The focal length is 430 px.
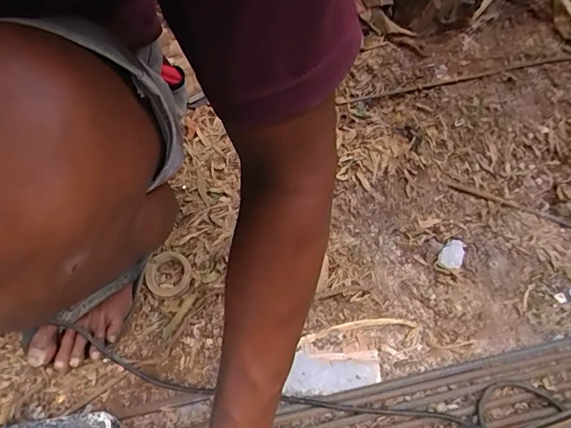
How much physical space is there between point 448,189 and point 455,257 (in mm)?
121

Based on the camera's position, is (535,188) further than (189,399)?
Yes

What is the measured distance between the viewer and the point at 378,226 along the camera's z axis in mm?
658

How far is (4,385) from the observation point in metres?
0.513

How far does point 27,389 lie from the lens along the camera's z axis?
510 mm

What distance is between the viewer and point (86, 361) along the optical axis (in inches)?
20.34

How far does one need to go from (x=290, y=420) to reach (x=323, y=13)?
44.5 centimetres

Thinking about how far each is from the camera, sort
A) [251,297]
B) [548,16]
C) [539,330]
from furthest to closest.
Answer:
[548,16], [539,330], [251,297]

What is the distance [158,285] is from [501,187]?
55.8 centimetres

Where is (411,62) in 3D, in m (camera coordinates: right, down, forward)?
(0.222, -0.270, 0.780)

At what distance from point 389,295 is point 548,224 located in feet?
0.944

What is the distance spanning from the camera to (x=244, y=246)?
330 millimetres

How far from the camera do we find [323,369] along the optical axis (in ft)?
1.783

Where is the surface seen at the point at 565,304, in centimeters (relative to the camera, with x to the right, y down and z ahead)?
(37.9, 12.3, 61.4)

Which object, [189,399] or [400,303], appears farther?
[400,303]

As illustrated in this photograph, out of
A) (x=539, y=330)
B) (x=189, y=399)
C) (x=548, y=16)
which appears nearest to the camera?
(x=189, y=399)

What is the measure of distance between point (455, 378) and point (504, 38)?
0.629 metres

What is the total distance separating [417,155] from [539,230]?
21.0 centimetres

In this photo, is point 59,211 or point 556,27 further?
point 556,27

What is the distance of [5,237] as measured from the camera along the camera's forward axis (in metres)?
0.147

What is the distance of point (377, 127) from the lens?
2.390 feet

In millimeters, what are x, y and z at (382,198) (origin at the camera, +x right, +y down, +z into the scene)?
(151, -24, 683)

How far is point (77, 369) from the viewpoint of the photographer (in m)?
0.526
